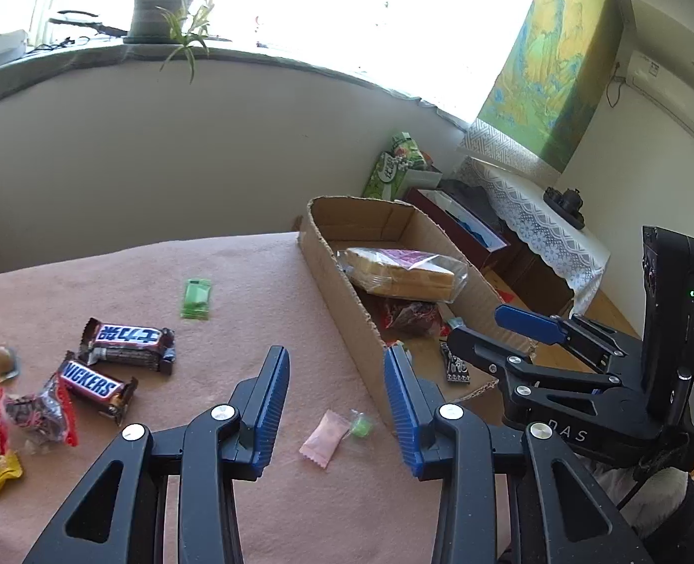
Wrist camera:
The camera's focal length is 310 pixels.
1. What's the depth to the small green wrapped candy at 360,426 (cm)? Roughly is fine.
21 cm.
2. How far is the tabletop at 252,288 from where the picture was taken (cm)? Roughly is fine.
29 cm.
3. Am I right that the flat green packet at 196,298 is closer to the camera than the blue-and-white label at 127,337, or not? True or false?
False.
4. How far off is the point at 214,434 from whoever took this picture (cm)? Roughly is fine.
7 cm.
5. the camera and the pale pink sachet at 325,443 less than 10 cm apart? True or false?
False.
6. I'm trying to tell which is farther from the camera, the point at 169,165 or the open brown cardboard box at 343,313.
The point at 169,165.
